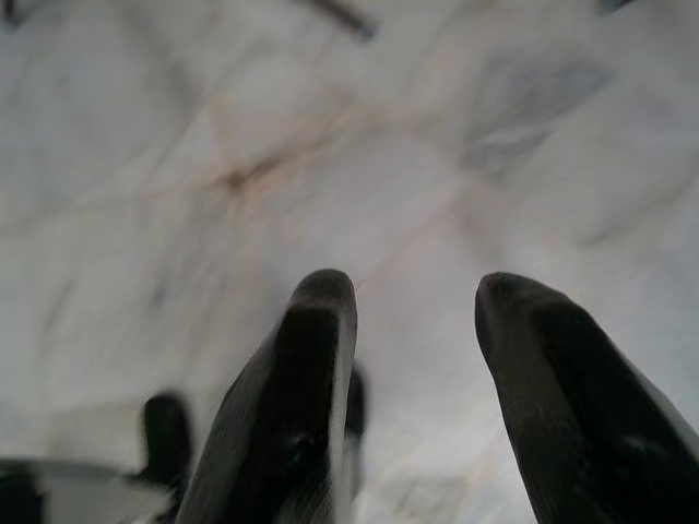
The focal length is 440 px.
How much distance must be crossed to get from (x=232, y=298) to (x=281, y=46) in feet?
1.457

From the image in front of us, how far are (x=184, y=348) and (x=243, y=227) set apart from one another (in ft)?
0.686

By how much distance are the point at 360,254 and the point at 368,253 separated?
12 mm

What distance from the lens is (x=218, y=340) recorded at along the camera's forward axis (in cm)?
68.0

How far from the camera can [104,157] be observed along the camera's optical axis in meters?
0.785

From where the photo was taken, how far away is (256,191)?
28.06 inches

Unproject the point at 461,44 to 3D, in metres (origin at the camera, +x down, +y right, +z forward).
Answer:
(-0.368, 0.194, 0.761)

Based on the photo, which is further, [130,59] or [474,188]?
[130,59]

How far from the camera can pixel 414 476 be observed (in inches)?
24.00

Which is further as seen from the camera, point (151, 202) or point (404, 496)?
point (151, 202)

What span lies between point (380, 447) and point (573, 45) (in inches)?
29.20

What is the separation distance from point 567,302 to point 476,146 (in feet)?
2.132

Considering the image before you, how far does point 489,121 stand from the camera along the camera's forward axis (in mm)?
708

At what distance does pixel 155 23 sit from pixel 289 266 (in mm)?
527

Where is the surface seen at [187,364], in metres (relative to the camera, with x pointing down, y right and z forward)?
(0.164, -0.249, 0.684)

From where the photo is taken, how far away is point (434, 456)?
60.9 cm

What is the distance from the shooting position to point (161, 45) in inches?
31.40

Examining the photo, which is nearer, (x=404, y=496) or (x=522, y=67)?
(x=404, y=496)

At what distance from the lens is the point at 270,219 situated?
0.698m

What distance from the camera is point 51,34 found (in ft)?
2.706

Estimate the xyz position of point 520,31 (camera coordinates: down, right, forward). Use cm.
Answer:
(-39.6, 30.0, 77.1)
